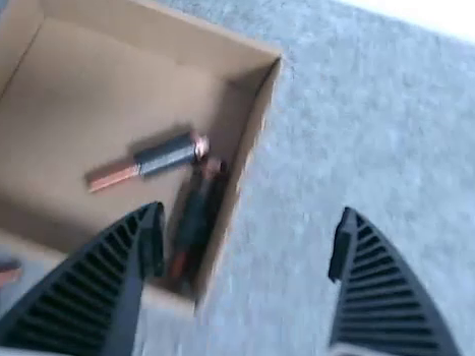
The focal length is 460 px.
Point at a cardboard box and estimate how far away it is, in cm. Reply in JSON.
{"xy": [86, 69], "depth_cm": 29.3}
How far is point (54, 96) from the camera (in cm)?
28.5
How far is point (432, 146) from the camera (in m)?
0.31
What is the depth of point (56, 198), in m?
0.27
